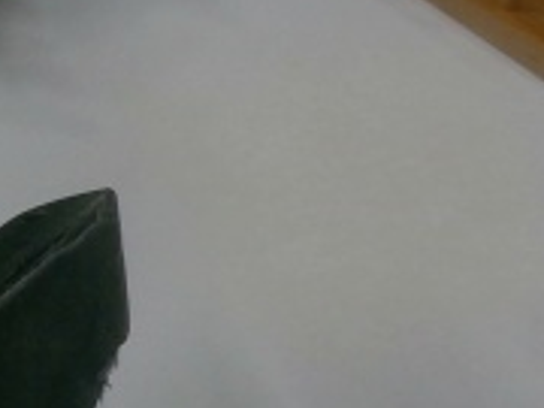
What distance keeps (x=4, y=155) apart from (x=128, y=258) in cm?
7.5

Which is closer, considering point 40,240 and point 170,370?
point 40,240

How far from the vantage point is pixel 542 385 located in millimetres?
168

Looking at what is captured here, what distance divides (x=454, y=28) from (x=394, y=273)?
0.558ft

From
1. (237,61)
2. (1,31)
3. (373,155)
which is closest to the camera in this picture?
(373,155)

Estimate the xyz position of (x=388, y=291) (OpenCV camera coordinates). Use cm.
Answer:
(3.5, 2.6, 19.6)

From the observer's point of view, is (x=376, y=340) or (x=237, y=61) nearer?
(x=376, y=340)

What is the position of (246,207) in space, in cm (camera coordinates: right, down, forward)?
(-0.8, 0.1, 22.7)

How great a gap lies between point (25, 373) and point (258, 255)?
14.1cm

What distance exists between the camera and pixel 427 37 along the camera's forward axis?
1.025 feet

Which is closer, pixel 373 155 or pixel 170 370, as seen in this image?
pixel 170 370

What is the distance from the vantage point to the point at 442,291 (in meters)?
0.194

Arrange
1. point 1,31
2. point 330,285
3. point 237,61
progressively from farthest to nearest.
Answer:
point 1,31, point 237,61, point 330,285

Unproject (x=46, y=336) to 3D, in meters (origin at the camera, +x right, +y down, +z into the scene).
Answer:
(-0.023, 0.014, 0.074)

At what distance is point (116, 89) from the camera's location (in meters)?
0.286

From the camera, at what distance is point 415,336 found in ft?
0.600

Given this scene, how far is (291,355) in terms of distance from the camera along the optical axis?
181 millimetres

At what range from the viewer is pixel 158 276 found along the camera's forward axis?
0.675 feet

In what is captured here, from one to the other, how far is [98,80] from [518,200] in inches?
7.13

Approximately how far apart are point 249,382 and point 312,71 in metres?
0.159

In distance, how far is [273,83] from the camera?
0.286 m

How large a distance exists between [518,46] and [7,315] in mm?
275

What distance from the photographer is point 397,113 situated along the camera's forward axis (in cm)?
26.5
